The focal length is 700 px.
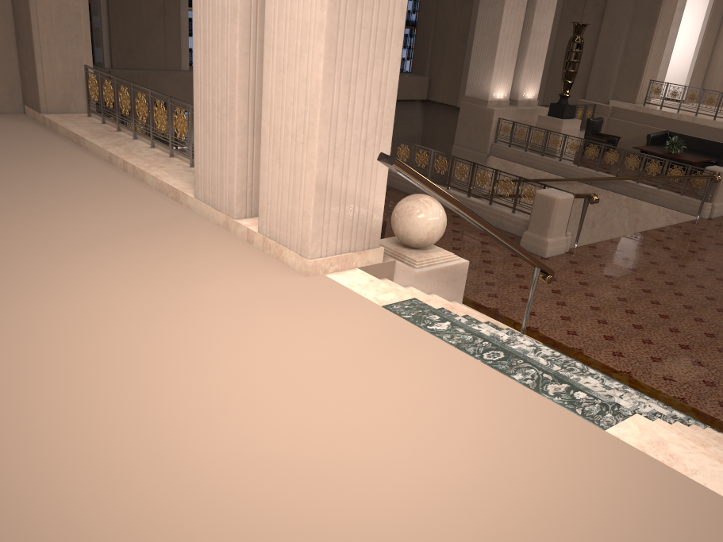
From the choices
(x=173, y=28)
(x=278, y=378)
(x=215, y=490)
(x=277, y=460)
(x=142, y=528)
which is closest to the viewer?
(x=142, y=528)

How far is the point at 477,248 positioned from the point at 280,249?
4.56m

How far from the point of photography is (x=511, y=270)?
8.79 m

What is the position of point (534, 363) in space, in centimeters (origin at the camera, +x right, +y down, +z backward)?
(107, 57, -427)

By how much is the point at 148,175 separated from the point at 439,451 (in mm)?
4848

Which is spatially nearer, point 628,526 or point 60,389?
point 628,526

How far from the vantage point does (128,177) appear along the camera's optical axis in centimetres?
730

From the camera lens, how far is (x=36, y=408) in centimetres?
329

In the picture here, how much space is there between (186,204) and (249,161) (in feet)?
3.30

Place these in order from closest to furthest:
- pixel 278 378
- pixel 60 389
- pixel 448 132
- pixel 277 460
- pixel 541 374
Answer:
1. pixel 277 460
2. pixel 60 389
3. pixel 278 378
4. pixel 541 374
5. pixel 448 132

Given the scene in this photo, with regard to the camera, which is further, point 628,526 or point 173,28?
point 173,28

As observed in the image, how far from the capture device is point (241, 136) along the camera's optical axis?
5732mm

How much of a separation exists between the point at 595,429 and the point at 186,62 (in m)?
16.7

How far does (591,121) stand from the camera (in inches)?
657

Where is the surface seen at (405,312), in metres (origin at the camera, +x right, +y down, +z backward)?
(0.31, 0.28, -4.80)

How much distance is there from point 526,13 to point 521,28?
0.51 m

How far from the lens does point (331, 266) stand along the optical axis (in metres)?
5.34

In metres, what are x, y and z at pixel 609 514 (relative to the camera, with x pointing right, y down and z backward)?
(1.09, 1.06, -2.95)

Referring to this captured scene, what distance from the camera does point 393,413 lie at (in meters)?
3.56

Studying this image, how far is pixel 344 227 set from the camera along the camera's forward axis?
5.33 m

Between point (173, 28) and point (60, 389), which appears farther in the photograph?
point (173, 28)

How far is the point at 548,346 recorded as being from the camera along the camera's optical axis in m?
6.44

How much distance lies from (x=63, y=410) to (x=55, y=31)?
715cm
